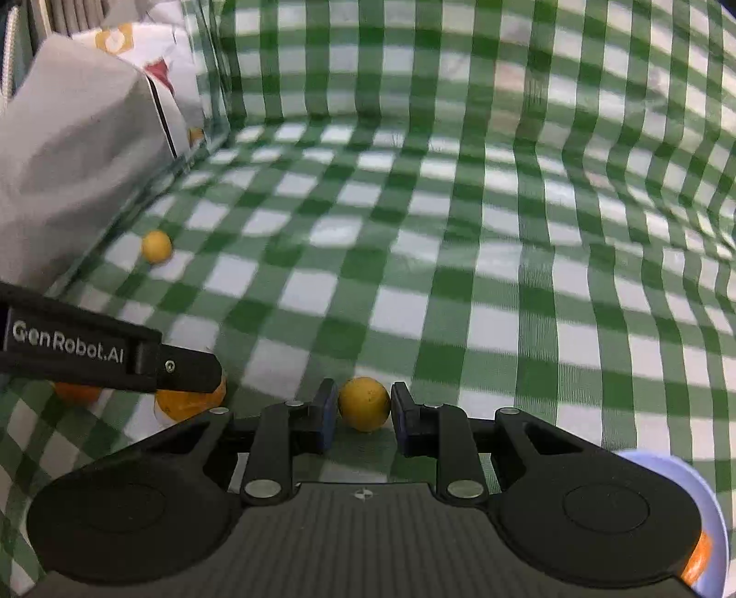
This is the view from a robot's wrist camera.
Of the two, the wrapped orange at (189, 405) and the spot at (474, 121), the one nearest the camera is the wrapped orange at (189, 405).
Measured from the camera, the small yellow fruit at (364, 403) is 13.3 centimeters away.
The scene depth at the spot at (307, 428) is 9.3 centimeters.
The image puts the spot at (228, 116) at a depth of 35.0 centimeters.
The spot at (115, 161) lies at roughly 25.5 centimeters from the camera.
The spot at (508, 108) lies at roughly 30.9 centimeters from the camera.
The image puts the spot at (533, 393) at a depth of 18.2 centimeters.
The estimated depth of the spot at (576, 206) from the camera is 27.6 centimeters.
